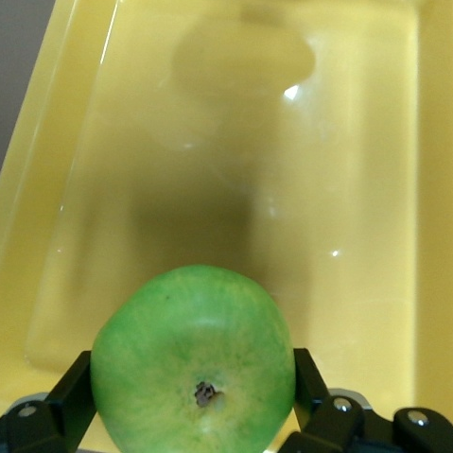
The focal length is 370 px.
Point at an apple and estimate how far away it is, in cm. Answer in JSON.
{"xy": [195, 369], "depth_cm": 11.2}
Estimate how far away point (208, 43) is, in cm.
25.2
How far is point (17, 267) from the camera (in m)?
0.198
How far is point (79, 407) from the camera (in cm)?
12.7
